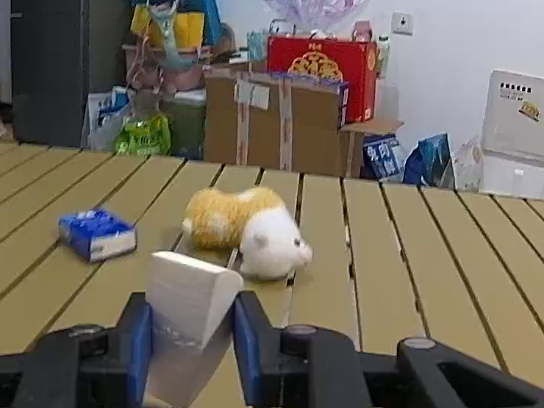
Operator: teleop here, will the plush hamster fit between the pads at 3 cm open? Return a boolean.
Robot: false
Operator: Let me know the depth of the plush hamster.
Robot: The distance between the lens and the plush hamster is 51.9 cm.
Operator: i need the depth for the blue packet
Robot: The estimated depth of the blue packet from the camera is 52.8 cm.
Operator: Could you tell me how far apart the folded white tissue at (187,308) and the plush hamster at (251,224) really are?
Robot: Straight-line distance, the folded white tissue to the plush hamster: 38.9 cm.
